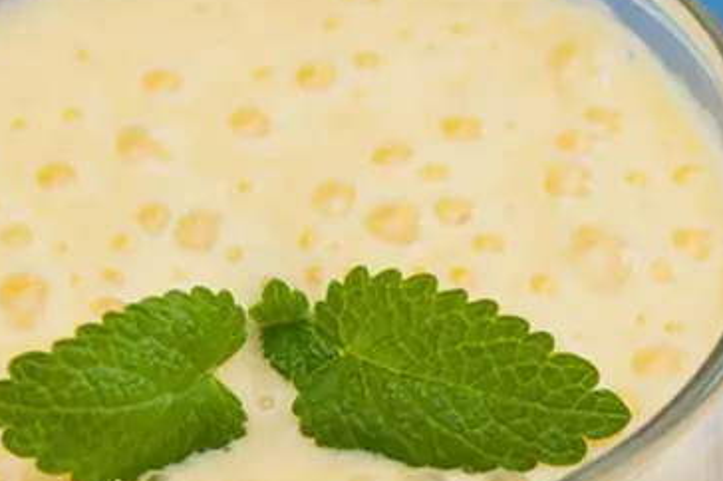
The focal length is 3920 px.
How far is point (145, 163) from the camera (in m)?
0.354
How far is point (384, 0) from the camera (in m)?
0.372
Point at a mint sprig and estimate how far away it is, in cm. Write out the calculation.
Pixel: (432, 376)
Edge pixels: (253, 317), (622, 428)
Apparent size = √((622 - 253)² + (428 - 317)²) = 385 px
Physical size ≈ 3.2 cm
Distance from the camera = focal length × physical size / apparent size = 3920 × 3.2 / 385 = 32.6 cm
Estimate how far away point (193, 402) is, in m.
0.325
